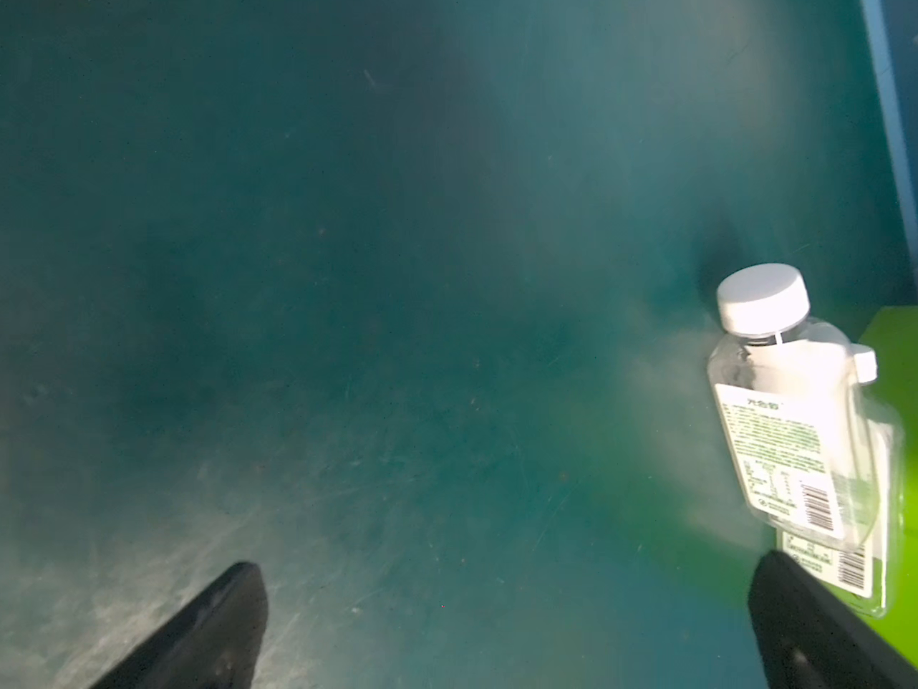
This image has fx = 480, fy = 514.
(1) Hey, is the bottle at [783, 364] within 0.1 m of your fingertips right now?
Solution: no
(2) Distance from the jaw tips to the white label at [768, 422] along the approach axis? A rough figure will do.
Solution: 0.14 m
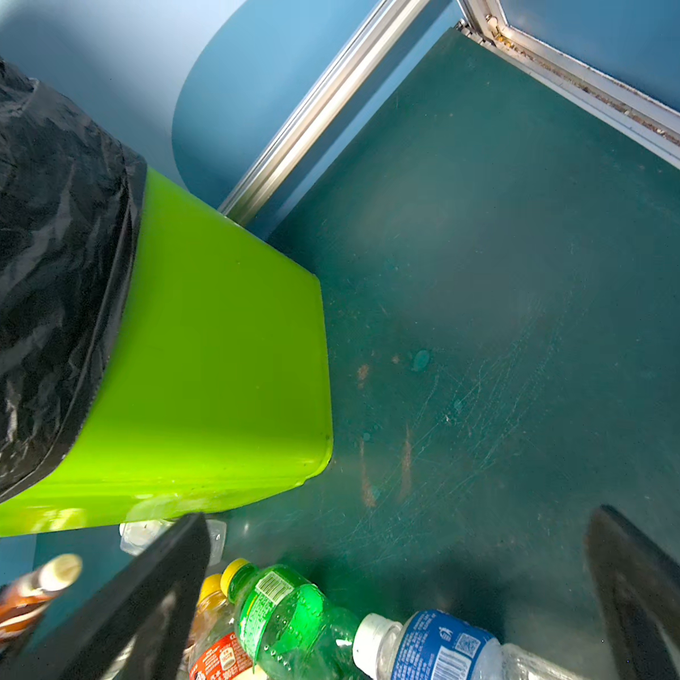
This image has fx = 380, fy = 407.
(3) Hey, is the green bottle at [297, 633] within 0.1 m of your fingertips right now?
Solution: no
